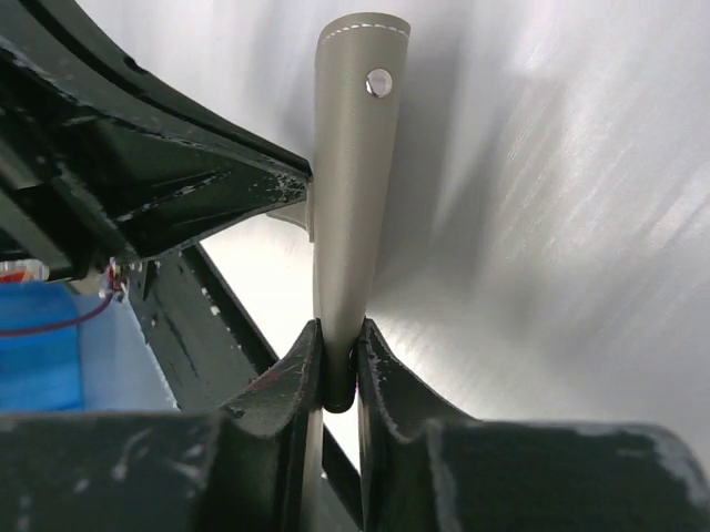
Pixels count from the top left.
range to the point at <262, 400>:
8.1 centimetres
the point at <297, 415> depth (from camera):
7.3 centimetres
the point at <577, 462> depth value:
3.2 centimetres
distance the point at <297, 415> to the point at <262, 400>:
1.1 centimetres
